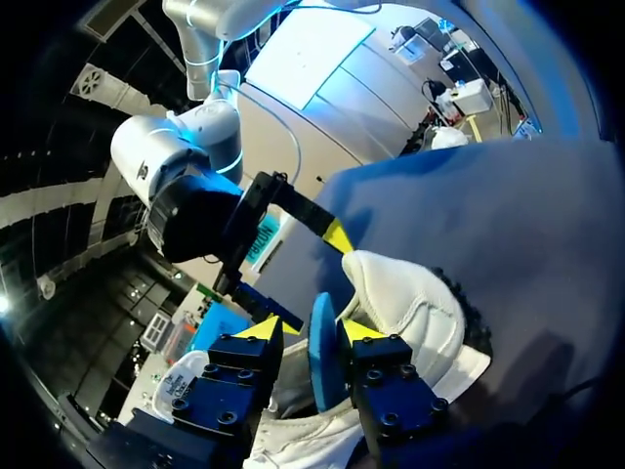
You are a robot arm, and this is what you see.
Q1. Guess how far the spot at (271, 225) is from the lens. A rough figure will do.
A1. I'd estimate 172 cm.

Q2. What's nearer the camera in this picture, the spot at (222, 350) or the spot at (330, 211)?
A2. Going with the spot at (222, 350).

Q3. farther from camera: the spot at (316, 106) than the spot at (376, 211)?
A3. yes

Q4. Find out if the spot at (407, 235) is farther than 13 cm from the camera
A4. yes

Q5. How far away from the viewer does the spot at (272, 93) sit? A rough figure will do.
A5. That's 151 cm.

